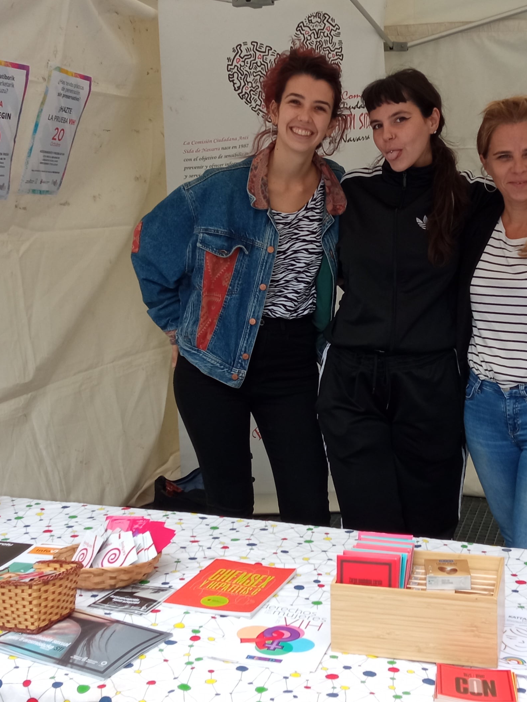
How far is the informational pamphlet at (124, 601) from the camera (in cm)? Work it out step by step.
Edge pixels: (87, 606), (171, 590)
Physical size ~ 13.6 cm
Apparent size = sqrt((171 - 87)**2 + (606 - 590)**2) = 86 px
Focal length ~ 1000 px
Depth = focal length * physical size / apparent size = 1000 * 13.6 / 86 = 158.1 cm
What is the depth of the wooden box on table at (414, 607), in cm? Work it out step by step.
Edge pixels: (330, 600), (505, 612)
Physical size ~ 23.9 cm
Apparent size = sqrt((505 - 330)**2 + (612 - 600)**2) = 175 px
Depth = focal length * physical size / apparent size = 1000 * 23.9 / 175 = 136.6 cm
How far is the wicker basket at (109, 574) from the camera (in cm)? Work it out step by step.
Edge pixels: (44, 562), (152, 572)
Physical size ~ 17.8 cm
Apparent size = sqrt((152 - 44)**2 + (572 - 562)**2) = 108 px
Depth = focal length * physical size / apparent size = 1000 * 17.8 / 108 = 164.8 cm
